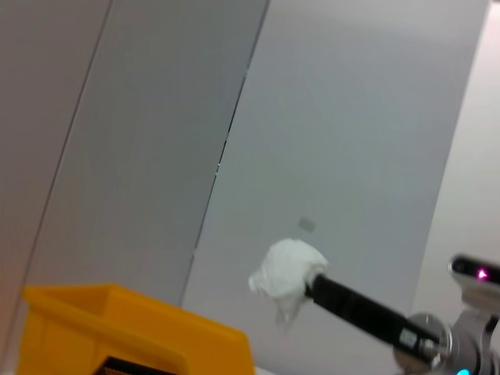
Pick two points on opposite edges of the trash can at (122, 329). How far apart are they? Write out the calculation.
Real size: about 20.8 cm
Edge pixels: (23, 329), (237, 329)
Apparent size = 237 - 23 = 214 px
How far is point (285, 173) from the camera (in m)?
0.89
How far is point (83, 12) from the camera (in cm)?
52.7
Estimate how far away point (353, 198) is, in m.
0.85
